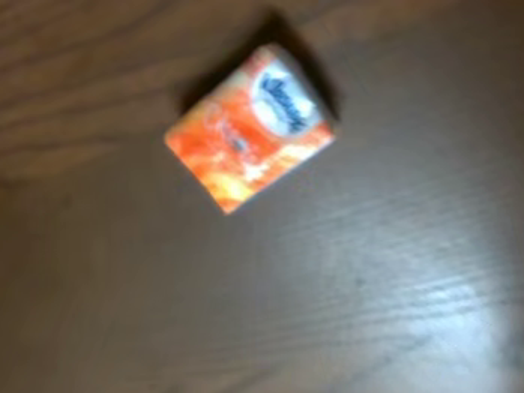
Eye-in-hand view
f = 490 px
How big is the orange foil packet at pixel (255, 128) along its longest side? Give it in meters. 0.073 meters or so.
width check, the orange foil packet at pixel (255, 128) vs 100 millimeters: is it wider No.
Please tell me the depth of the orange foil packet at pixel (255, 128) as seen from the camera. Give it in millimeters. The depth is 236 millimeters.
